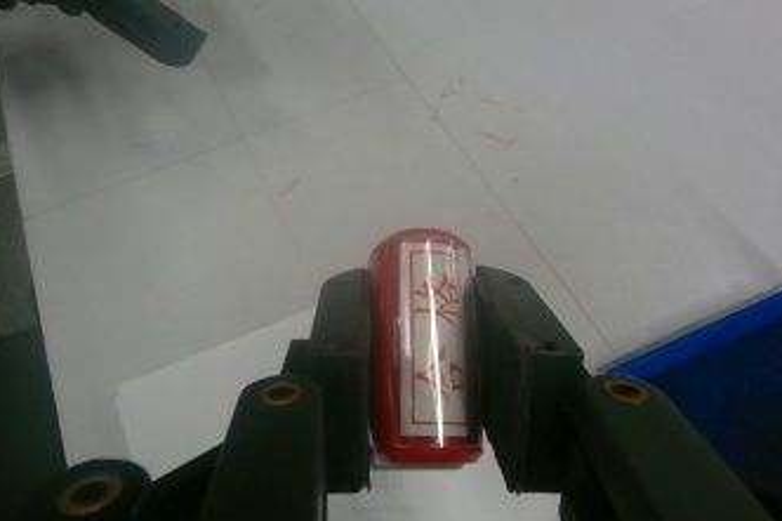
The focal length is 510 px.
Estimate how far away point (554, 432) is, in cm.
7.6
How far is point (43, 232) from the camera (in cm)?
22.9
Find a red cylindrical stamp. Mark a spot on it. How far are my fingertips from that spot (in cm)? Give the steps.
Where the fingertips would meet: at (416, 321), depth ~ 11.2 cm
Red cylindrical stamp: at (422, 357), depth ~ 9.0 cm
Ahead = object depth - fingertip depth = 9.0 - 11.2 = -2.2 cm
Right of the fingertips ~ -0.1 cm
Down from the fingertips ~ 0.5 cm
Total distance = sqrt(ahead**2 + right**2 + down**2) = sqrt((-2.2)**2 + (-0.1)**2 + 0.5**2) = 2.3 cm
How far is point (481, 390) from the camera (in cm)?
9.1
